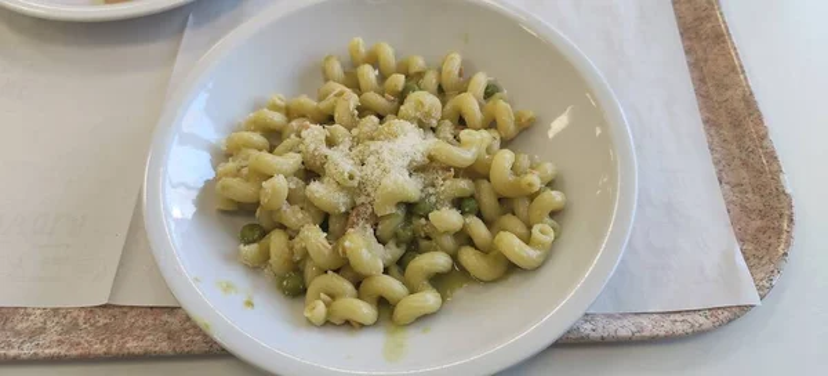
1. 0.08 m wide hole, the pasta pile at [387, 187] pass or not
No
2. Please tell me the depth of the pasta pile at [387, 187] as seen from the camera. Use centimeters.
Roughly 47.2 cm from the viewpoint.
